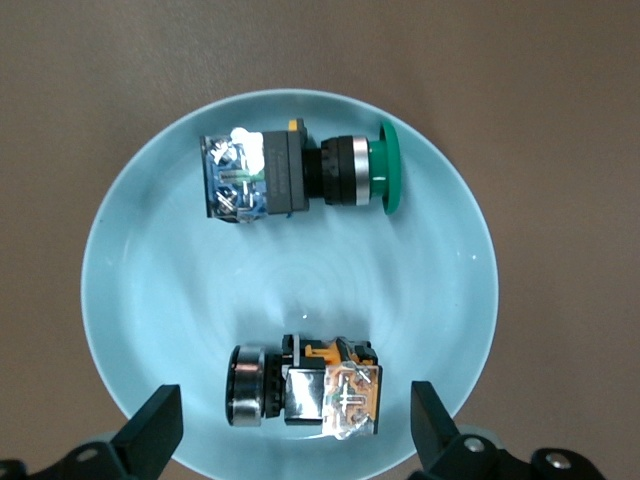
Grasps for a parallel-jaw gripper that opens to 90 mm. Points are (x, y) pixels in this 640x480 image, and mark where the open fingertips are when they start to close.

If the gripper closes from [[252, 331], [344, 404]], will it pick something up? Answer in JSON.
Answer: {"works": false, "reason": "finger_hits_object"}

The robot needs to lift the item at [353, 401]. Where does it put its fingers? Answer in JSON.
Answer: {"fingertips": [[288, 440], [298, 289]]}

